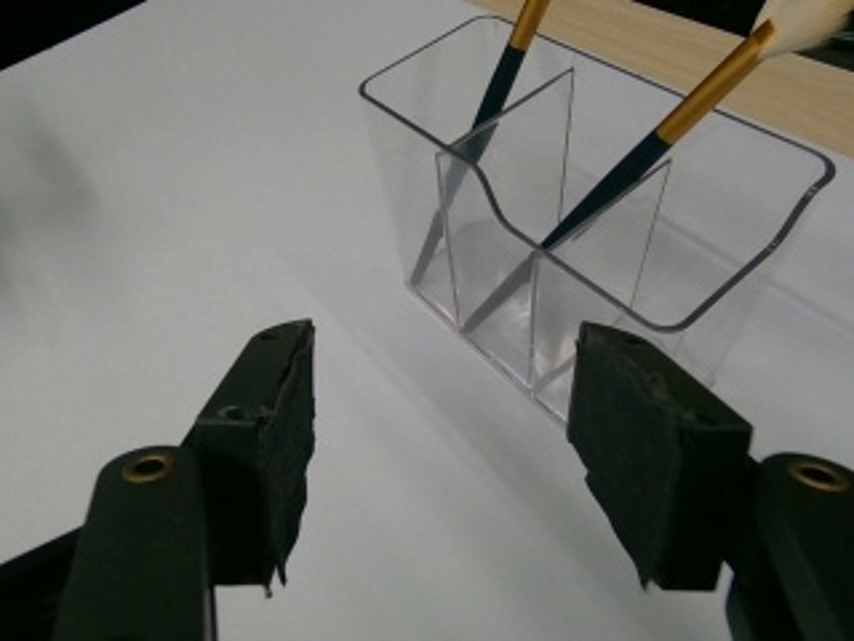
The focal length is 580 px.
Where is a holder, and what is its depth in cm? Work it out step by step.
Location: (660, 273)
Opposite edges: (498, 366), (622, 70)
Apparent span = √((622 - 498)² + (366 - 70)²) = 321 px
Physical span ≈ 11.3 cm
Depth = focal length · physical span / apparent span = 580 · 11.3 / 321 = 20.4 cm
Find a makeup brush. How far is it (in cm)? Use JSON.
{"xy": [809, 30], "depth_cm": 13.2}
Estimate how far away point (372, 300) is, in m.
0.271
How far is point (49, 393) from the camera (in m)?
0.275
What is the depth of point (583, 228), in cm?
18.2
